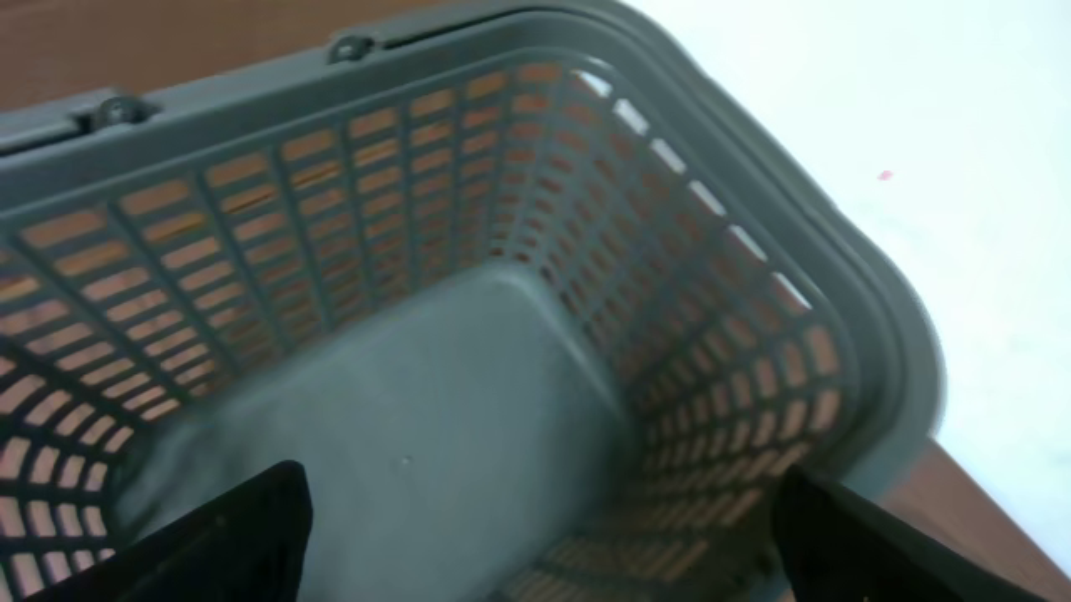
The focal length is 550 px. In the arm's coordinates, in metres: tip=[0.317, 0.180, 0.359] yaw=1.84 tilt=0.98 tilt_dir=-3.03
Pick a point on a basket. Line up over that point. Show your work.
Basket: at (462, 216)
Going straight down, the gripper lands at: (423, 572)
Offset right in the picture ≈ -0.002 m
Offset up in the picture ≈ 0.243 m
Picture right, in the arm's axes = (cos(yaw), sin(yaw)) = (cos(1.84), sin(1.84)) = (-0.266, 0.964)
Picture up, in the arm's axes = (-sin(yaw), cos(yaw)) = (-0.964, -0.266)
Move = offset right * picture right + offset up * picture up = -0.002 * (-0.266, 0.964) + 0.243 * (-0.964, -0.266) = (-0.234, -0.067) m
New position = tip + move = (0.317, 0.180) + (-0.234, -0.067) = (0.083, 0.113) m
Length of the move = sqrt((-0.234)^2 + (-0.067)^2) = 0.243 m
Lined up to begin with (within 0.02 m)? 0.243 >= 0.02, so no
